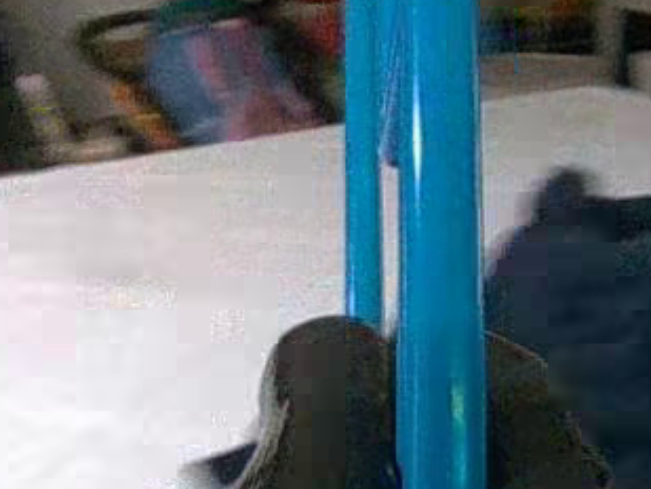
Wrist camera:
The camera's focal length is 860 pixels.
Question: What distance is there between the surface at (199, 313) and the surface at (548, 475)?
Answer: It's about 42.4 cm.

Question: From where this photo was taken, how far away is the surface at (159, 393)?
Answer: Close to 40.2 cm.

Question: How far is it from the surface at (159, 393) over to the surface at (588, 329)?
Answer: approx 23.9 cm

